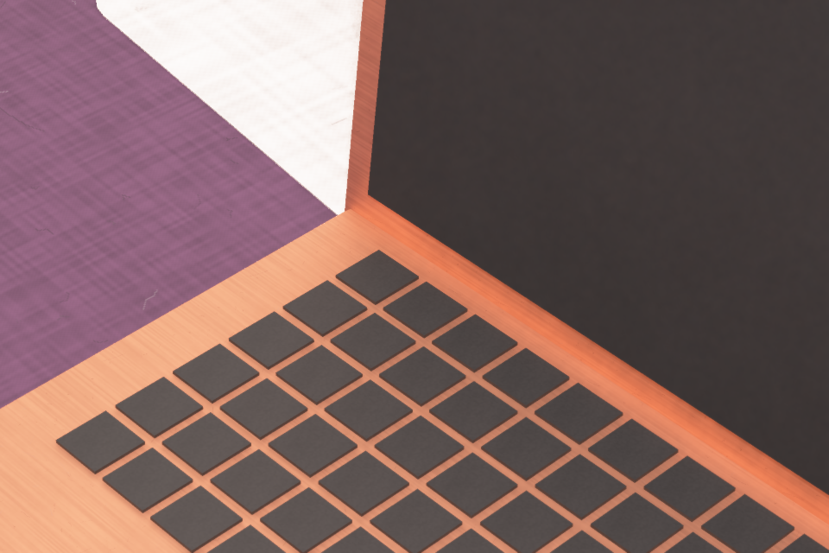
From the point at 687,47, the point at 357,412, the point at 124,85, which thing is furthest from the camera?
the point at 124,85

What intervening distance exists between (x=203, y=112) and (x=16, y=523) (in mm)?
192

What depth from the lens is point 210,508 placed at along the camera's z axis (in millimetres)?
639

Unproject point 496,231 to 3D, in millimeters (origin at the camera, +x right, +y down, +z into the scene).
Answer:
(22, -12, 688)

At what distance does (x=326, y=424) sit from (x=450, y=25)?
108 millimetres

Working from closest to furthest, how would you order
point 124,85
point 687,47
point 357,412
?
point 687,47 → point 357,412 → point 124,85

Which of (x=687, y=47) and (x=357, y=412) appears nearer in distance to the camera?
(x=687, y=47)

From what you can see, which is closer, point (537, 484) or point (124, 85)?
point (537, 484)

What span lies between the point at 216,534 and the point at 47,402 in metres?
0.068

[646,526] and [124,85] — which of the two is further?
[124,85]

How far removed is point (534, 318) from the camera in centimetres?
68.9

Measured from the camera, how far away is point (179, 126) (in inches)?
30.89

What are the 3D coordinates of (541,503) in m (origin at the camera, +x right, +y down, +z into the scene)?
(0.031, 0.056, 0.639)

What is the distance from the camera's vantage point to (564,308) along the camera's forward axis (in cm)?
67.8

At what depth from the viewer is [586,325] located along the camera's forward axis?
674 mm

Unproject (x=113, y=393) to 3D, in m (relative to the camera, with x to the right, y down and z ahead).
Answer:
(-0.078, 0.030, 0.673)

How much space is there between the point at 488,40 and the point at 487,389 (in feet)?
0.295

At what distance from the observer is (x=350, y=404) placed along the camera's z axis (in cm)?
66.7

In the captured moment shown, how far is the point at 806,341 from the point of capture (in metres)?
0.618

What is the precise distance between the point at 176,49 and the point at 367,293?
0.150 metres

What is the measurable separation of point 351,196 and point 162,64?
0.108 meters

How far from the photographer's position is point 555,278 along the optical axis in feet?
2.221

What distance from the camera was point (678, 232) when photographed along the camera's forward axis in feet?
2.091
